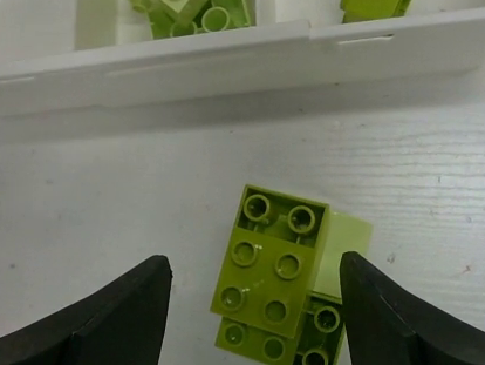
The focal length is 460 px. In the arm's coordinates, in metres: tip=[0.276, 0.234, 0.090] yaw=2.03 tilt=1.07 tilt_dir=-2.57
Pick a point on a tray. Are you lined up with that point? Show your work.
Tray: at (186, 66)
Going straight down, the gripper lands at: (262, 265)
Gap right in the image ≈ -0.032 m
Gap up in the image ≈ 0.080 m
Image right, in the arm's axes = (cos(yaw), sin(yaw)) = (cos(2.03), sin(2.03)) = (-0.443, 0.896)
Image up, in the arm's axes = (-sin(yaw), cos(yaw)) = (-0.896, -0.443)
Move = gap right * image right + gap up * image up = -0.032 * (-0.443, 0.896) + 0.080 * (-0.896, -0.443) = (-0.058, -0.064) m
Target = tip + move = (0.276, 0.234) + (-0.058, -0.064) = (0.218, 0.170) m
Length of the move = sqrt((-0.058)^2 + (-0.064)^2) = 0.086 m
Lined up (within 0.02 m)? 0.086 >= 0.02, so no
